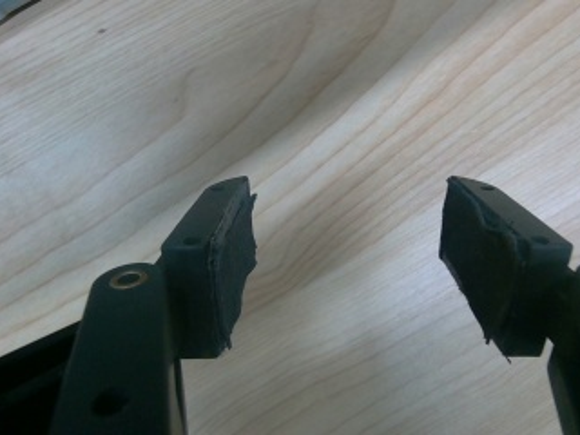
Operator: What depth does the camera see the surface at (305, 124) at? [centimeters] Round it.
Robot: about 14cm
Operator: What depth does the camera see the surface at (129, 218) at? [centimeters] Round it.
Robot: about 14cm
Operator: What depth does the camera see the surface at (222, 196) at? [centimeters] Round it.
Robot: about 10cm
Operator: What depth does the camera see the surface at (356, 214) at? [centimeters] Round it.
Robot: about 14cm
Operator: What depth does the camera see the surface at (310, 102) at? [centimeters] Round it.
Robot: about 14cm
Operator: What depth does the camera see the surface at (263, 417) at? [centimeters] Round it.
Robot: about 14cm
